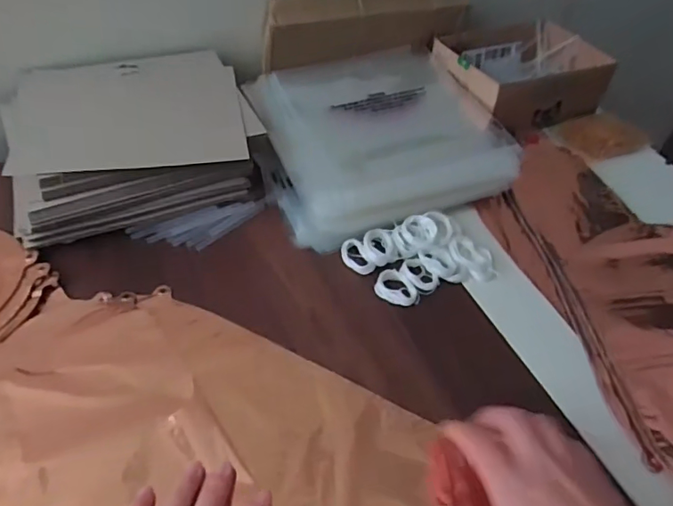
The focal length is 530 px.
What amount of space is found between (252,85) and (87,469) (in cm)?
40.7

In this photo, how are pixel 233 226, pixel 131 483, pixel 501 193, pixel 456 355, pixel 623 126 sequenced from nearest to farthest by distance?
pixel 131 483 → pixel 456 355 → pixel 233 226 → pixel 501 193 → pixel 623 126

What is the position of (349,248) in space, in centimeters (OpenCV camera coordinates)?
(1.2, -0.4, 48.1)

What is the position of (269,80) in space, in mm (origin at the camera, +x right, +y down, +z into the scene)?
(-73, -188, 578)

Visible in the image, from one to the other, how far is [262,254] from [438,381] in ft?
0.621

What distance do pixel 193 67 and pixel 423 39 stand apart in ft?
0.896

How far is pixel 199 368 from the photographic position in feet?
1.280

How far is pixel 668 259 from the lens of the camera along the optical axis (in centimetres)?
51.4

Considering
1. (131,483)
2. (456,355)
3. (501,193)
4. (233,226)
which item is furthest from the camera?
(501,193)

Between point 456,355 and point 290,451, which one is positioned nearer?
point 290,451

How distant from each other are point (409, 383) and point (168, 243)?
24.4cm

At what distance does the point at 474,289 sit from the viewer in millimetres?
466

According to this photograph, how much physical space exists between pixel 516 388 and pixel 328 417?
0.144m

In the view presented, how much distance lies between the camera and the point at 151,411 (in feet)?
1.200

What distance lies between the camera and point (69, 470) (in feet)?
1.099

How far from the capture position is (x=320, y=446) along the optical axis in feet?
1.180

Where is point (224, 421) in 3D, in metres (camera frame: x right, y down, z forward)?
(-0.077, 0.117, 0.367)

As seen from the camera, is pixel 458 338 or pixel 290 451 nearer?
pixel 290 451

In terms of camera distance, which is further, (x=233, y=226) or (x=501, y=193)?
(x=501, y=193)

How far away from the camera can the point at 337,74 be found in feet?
1.968

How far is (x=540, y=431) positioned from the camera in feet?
1.044

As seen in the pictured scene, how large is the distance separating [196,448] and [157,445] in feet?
0.085

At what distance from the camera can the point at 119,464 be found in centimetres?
34.0
